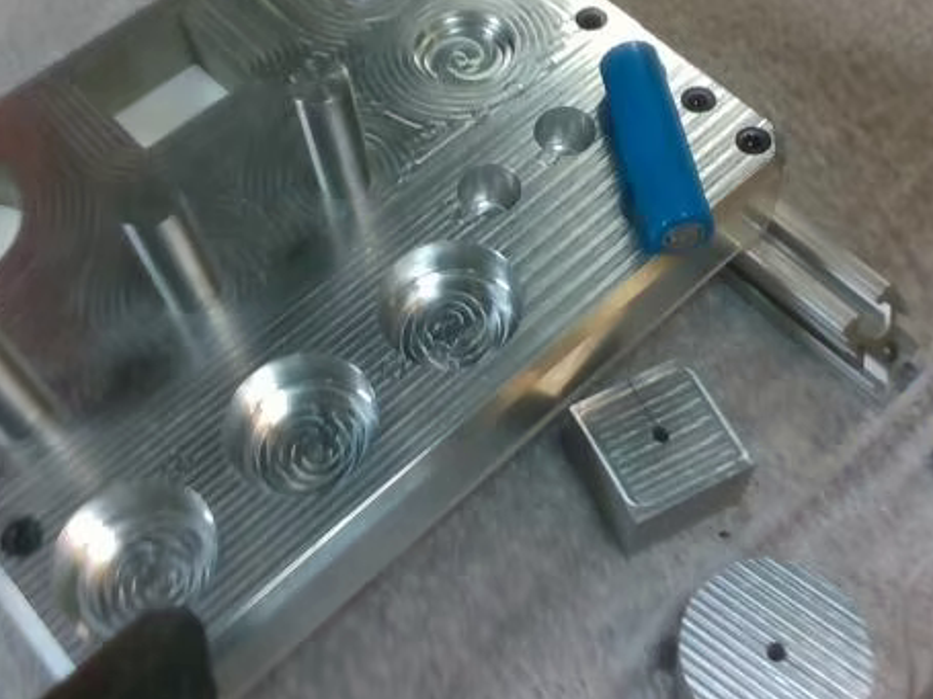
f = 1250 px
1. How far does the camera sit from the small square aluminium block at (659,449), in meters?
approx. 0.351 m
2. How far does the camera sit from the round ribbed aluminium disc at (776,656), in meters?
approx. 0.322 m
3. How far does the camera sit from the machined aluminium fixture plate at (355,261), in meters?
approx. 0.353 m
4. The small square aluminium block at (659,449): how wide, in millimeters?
approx. 43 mm
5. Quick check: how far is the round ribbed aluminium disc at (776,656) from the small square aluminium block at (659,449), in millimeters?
approx. 63 mm
